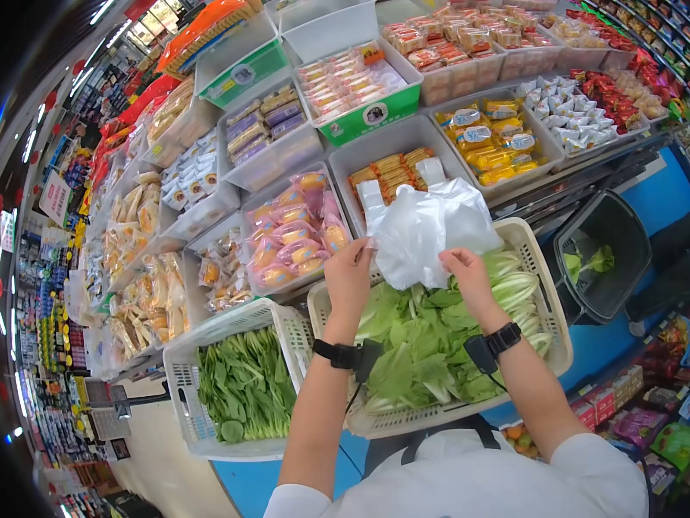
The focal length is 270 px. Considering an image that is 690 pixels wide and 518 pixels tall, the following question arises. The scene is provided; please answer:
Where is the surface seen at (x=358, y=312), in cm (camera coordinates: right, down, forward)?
(2.1, 8.2, 39.9)

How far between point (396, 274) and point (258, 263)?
0.369 meters

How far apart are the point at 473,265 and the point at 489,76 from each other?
0.620 meters

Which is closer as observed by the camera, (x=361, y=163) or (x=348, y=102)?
(x=348, y=102)

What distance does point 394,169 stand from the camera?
2.479 ft

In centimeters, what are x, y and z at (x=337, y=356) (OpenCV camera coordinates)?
(-1.3, 14.0, 36.6)

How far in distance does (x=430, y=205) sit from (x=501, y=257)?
0.263 metres

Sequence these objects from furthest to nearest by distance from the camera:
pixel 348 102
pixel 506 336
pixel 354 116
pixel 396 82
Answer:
pixel 354 116 > pixel 396 82 > pixel 348 102 > pixel 506 336

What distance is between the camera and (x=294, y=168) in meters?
0.726

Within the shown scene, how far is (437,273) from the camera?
47.6cm

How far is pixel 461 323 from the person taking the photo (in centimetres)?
57.7

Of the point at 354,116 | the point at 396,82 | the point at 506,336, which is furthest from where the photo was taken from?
the point at 354,116

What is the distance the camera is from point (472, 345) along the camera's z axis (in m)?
0.371

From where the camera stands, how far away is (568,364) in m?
0.436

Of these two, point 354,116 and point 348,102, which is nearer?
point 348,102

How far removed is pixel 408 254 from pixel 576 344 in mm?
926

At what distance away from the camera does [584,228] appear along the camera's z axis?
2.911ft

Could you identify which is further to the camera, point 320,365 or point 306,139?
point 306,139

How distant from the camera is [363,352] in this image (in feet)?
1.282

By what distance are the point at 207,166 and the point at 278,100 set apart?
0.294 m

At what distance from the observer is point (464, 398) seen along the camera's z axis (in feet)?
1.797

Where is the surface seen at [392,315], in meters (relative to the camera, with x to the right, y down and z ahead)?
(0.123, 0.147, 0.677)

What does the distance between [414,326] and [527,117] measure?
690 mm
